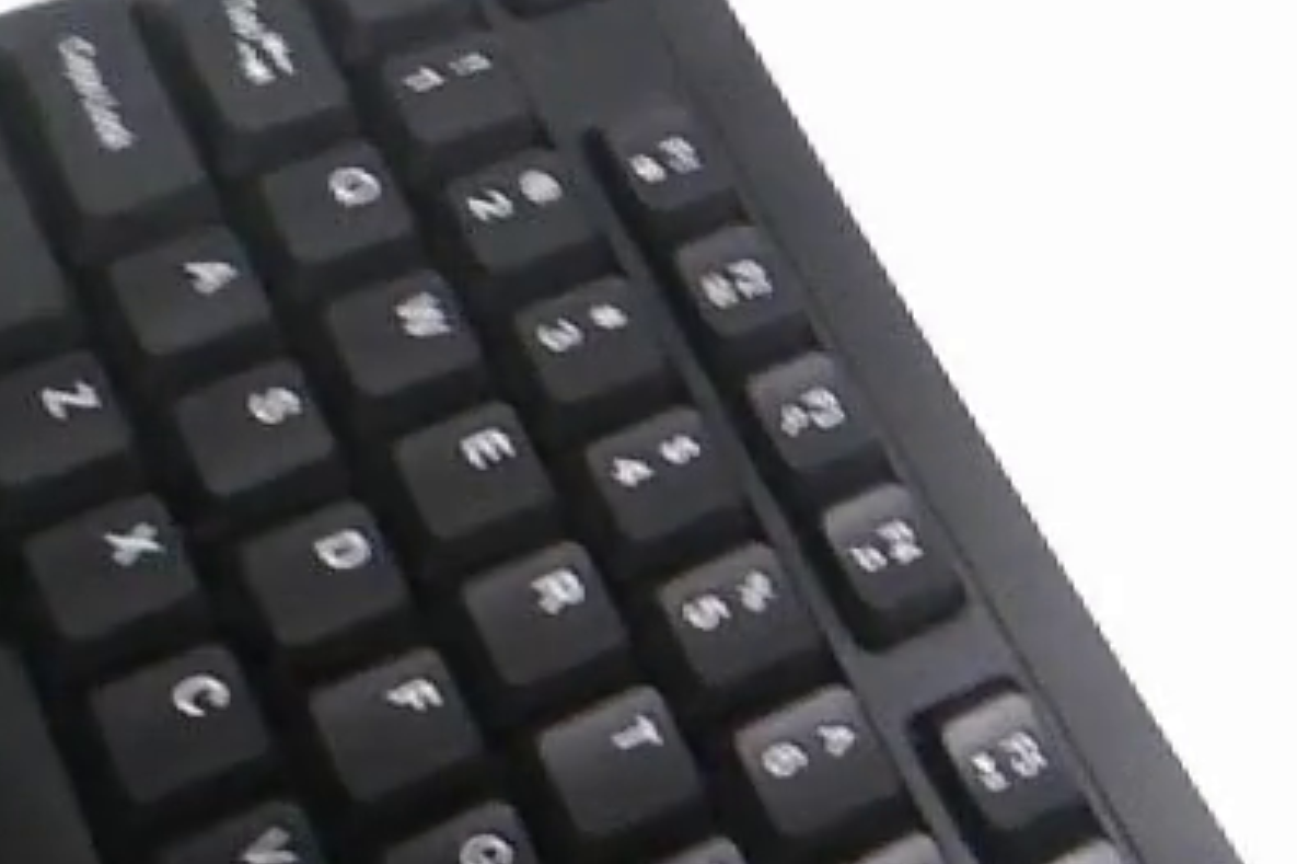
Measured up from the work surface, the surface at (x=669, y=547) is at 23 millimeters.
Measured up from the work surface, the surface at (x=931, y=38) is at 0 millimeters.
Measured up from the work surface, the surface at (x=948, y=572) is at 24 millimeters.
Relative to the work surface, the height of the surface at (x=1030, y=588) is 22 millimeters.
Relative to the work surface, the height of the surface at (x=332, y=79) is 23 millimeters.
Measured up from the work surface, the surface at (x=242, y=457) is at 23 millimeters.
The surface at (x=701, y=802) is 23 millimeters above the work surface.
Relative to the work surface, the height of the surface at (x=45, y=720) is 20 millimeters.
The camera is 190 millimeters above the work surface.
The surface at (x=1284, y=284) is 0 millimeters above the work surface.
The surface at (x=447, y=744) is 23 millimeters above the work surface.
